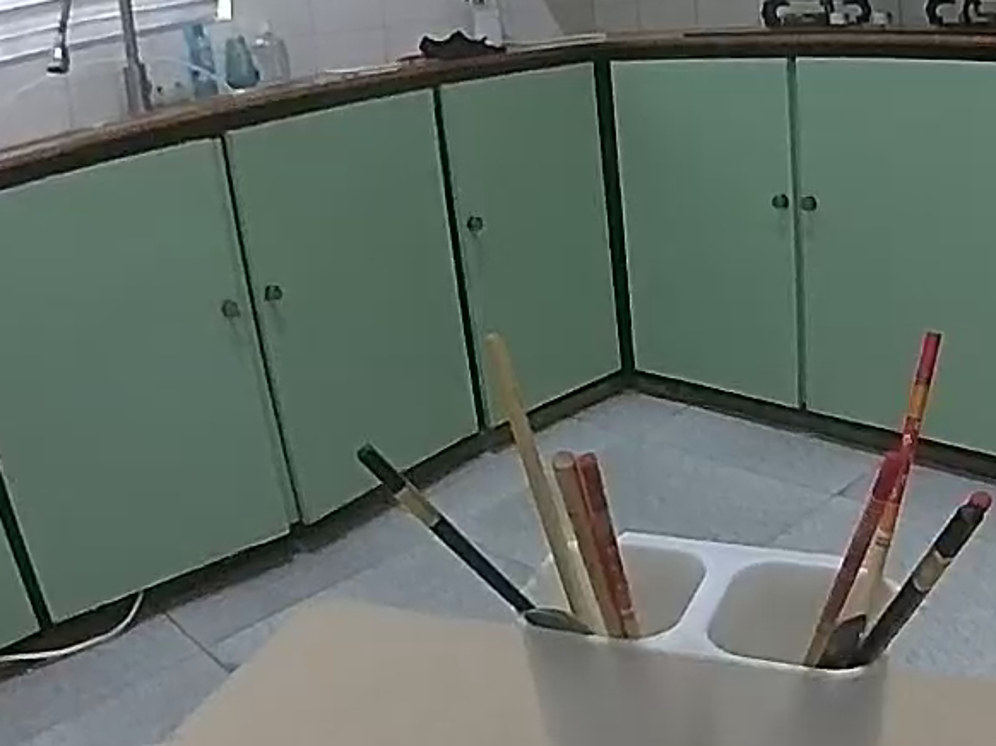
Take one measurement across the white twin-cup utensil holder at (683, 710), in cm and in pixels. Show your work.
Actual span ≈ 14.2 cm
Opposite edges: (533, 679), (881, 724)
Span in the image = √((881 − 533)² + (724 − 679)²) = 351 px
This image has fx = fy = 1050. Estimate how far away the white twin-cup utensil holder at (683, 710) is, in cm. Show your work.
Depth = focal length × actual span ÷ span in the image = 1050 × 14.2 ÷ 351 = 42.5 cm
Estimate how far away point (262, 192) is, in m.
1.587
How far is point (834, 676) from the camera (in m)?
0.368
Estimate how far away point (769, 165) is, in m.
1.920
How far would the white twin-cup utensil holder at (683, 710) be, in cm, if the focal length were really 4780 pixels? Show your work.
Depth = focal length × actual span ÷ span in the image = 4780 × 14.2 ÷ 351 = 193.4 cm
